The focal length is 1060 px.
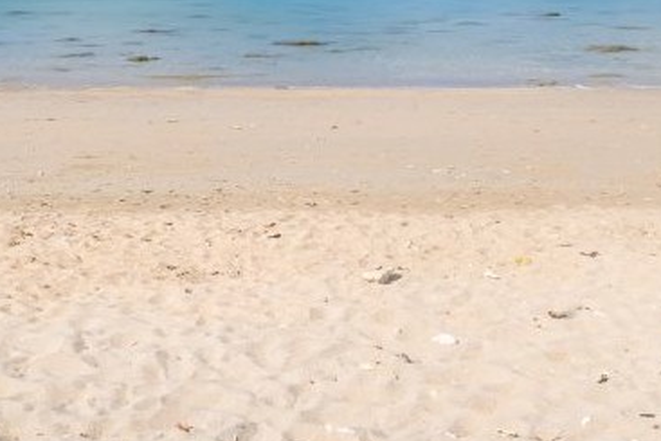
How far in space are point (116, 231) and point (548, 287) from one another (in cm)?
336

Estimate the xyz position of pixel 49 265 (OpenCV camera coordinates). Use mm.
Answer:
(-1876, 296, 7222)

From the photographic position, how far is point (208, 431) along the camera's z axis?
466cm

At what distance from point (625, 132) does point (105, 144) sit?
6.30 meters

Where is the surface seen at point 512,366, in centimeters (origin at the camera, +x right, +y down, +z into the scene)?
(91, 73, 533)

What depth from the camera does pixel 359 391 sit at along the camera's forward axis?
5045 mm

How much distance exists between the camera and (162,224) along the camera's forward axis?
840 cm

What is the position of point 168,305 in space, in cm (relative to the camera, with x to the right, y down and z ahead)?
(-96, 50, 640)

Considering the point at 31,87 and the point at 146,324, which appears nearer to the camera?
the point at 146,324

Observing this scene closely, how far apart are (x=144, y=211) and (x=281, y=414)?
15.1 feet

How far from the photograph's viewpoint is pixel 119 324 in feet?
19.8

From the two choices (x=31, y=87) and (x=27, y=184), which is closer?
(x=27, y=184)

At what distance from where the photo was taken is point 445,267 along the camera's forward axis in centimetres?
713

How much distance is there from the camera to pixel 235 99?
16.4m

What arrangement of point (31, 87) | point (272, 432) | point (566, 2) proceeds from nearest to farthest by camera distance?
point (272, 432) < point (31, 87) < point (566, 2)

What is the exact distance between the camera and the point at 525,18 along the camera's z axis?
105ft

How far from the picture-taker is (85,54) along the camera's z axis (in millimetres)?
23293

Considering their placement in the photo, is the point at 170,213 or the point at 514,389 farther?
the point at 170,213

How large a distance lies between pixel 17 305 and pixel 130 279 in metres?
0.78

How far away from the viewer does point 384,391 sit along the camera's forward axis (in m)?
5.05

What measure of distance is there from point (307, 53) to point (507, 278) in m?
17.9

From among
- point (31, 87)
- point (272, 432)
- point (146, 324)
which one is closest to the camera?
point (272, 432)

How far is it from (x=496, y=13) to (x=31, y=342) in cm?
2975
